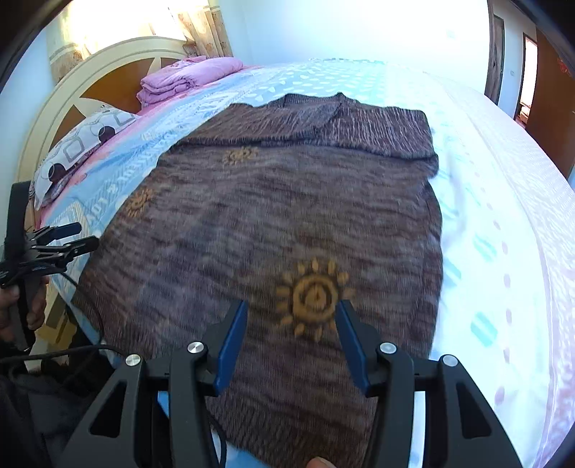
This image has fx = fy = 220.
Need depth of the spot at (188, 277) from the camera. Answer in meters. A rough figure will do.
~0.17 meters.
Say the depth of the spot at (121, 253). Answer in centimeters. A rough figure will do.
~21 centimeters.
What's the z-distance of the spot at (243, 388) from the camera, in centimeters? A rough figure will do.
~12 centimeters.
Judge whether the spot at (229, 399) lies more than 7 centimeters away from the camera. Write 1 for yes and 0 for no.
1
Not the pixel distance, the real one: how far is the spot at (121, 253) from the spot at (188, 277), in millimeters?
~123 millimeters.
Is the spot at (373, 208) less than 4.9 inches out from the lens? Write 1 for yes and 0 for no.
0
